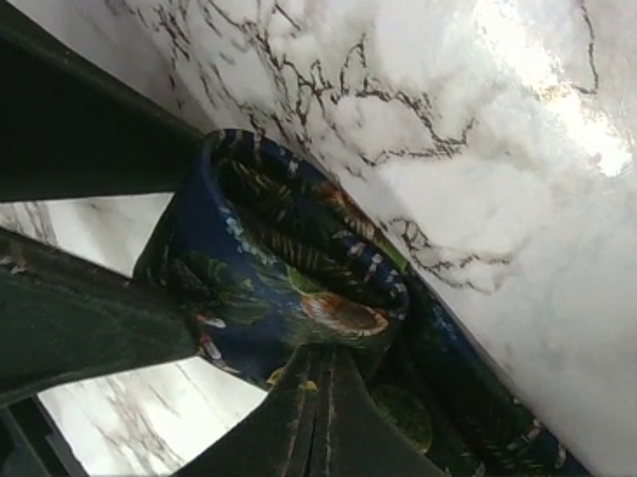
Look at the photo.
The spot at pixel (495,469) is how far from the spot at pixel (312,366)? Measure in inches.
1.8 inches
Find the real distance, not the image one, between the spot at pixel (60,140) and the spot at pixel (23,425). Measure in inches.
8.0 inches
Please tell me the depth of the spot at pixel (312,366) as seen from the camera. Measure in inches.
5.1 inches
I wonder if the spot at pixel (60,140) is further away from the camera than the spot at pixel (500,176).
yes
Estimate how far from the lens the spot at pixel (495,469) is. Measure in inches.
5.5 inches
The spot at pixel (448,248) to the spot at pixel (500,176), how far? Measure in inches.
0.8 inches
